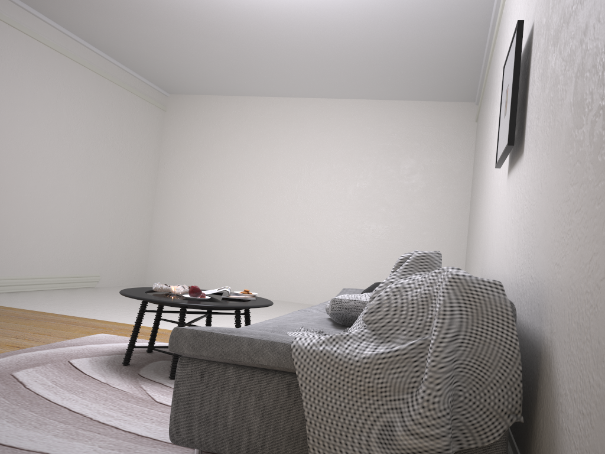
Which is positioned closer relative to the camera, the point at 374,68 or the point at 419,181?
the point at 374,68

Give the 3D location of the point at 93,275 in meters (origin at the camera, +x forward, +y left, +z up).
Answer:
(7.35, 3.23, -0.67)

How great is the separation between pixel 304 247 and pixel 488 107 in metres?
3.85

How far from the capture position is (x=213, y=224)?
334 inches

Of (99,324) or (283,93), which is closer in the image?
(99,324)

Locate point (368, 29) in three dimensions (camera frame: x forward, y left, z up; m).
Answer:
(5.57, -0.48, 2.11)

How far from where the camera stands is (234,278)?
8.33 meters

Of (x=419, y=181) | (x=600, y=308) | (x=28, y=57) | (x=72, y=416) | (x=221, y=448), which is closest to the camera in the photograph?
(x=600, y=308)

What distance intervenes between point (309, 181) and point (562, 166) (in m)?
6.78

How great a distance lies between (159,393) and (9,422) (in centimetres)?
71

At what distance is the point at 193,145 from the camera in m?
8.66

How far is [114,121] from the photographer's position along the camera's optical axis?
24.8 ft

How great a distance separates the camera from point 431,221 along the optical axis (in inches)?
304

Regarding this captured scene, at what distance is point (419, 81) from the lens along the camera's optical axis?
276 inches

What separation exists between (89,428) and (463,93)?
260 inches

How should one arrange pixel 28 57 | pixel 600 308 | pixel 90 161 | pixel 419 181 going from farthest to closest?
pixel 419 181 > pixel 90 161 > pixel 28 57 > pixel 600 308

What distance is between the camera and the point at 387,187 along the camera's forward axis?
25.9 feet

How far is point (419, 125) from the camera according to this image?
7.85 metres

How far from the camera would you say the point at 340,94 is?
7.96 metres

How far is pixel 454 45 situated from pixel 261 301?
393 centimetres

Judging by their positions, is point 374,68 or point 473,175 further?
point 473,175

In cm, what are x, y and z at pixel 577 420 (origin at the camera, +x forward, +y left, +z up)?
(110, -54, -41)

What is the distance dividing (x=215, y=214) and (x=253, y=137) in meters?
1.40
